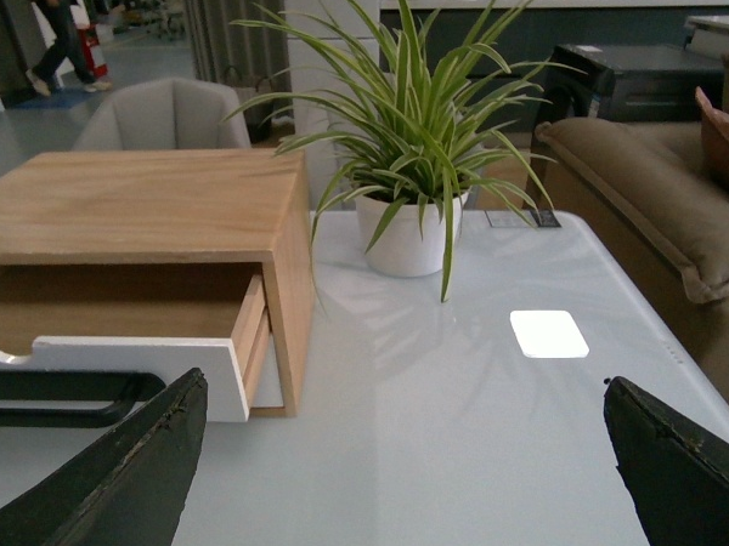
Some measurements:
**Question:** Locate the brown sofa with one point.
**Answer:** (657,192)

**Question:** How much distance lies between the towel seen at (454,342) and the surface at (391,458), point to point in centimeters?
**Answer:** Can't see any towel.

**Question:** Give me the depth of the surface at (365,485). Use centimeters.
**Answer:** 45.5

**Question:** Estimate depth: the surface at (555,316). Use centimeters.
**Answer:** 68.1

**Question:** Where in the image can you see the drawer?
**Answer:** (136,368)

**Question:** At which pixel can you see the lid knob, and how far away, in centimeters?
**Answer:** Not in view.

